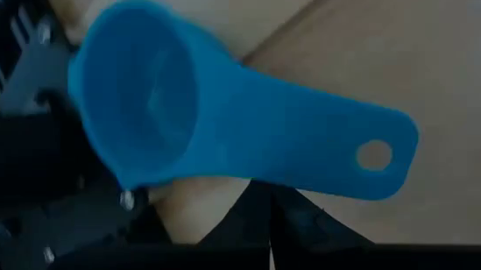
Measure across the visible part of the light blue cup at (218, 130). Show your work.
Physical size ≈ 14.0 cm
Edges: (70, 65), (373, 199)
Size in the image = sqrt((373 - 70)^2 + (199 - 65)^2) = 331 px
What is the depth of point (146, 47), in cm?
13.0
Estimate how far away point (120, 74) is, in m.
0.134
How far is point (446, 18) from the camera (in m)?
0.096
